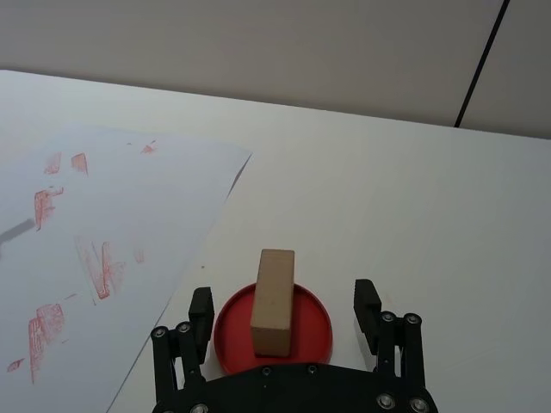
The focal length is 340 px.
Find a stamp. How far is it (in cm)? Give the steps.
Pixel: (273, 289)
Endpoints: (269, 357), (275, 249)
Size in the image = √((275 − 269)² + (357 − 249)²) = 108 px
Physical size ≈ 5.3 cm
Depth = focal length × physical size / size in the image = 340 × 5.3 / 108 = 16.7 cm
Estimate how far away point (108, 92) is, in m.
0.397
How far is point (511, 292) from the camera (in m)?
0.209
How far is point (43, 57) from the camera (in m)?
0.439
